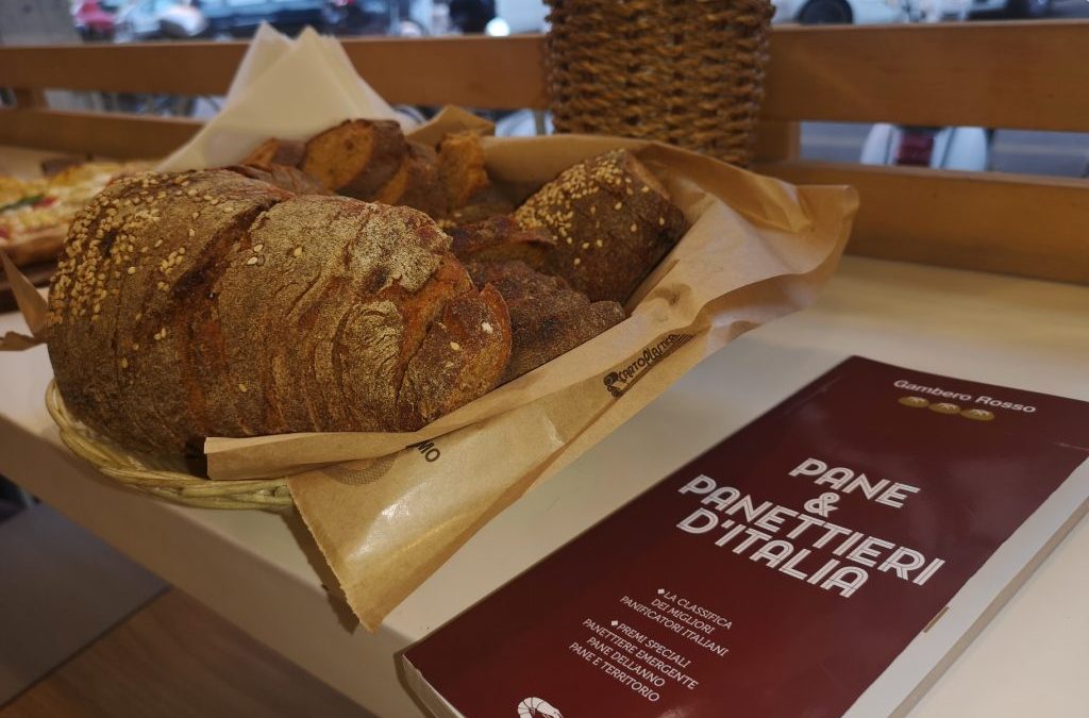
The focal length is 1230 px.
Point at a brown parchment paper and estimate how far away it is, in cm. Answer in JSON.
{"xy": [569, 394], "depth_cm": 55.2}
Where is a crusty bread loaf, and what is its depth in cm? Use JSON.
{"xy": [264, 314], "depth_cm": 54.1}
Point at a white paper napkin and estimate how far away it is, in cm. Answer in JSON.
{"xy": [283, 99], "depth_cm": 84.9}
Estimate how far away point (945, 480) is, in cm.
55.2
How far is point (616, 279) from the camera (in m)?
0.680
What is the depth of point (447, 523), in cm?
52.7
